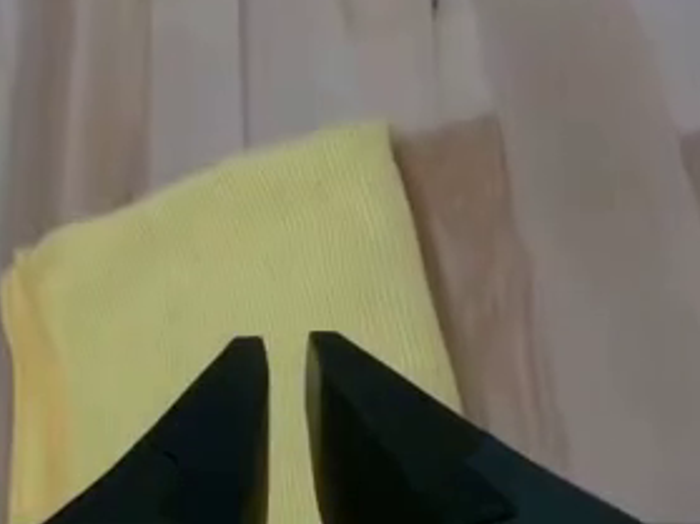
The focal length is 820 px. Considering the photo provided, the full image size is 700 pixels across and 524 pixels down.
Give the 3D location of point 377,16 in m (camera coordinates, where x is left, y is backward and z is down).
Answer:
(-0.009, -0.294, -0.088)

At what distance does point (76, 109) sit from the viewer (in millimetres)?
344

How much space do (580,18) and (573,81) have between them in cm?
2.2

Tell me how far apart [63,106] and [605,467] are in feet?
0.857

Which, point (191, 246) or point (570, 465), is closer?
point (570, 465)

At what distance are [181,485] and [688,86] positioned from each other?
21.7 cm

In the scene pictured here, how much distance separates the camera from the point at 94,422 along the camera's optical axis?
274 mm

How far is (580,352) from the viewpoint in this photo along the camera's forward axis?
22.8cm

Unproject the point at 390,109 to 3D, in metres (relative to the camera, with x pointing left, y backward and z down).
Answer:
(-0.012, -0.278, -0.052)

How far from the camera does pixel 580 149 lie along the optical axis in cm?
24.8

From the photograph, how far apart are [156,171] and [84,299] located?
6.0cm

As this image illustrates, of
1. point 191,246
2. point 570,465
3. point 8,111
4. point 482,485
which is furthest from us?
point 8,111

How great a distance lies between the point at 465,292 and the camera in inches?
9.68

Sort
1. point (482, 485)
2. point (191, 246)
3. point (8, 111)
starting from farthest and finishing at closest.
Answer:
point (8, 111)
point (191, 246)
point (482, 485)

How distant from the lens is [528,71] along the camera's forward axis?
0.263 metres

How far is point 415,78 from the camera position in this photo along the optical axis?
0.913 ft

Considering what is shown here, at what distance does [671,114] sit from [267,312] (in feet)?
0.420

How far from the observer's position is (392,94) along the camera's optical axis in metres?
0.280

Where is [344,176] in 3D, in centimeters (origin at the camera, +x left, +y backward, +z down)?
(0.3, -26.1, -2.7)

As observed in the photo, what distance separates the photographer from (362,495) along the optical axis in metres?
0.080

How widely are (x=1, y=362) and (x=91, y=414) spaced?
6.2cm

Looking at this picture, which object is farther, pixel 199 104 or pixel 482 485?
pixel 199 104

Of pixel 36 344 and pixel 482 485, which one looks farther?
pixel 36 344
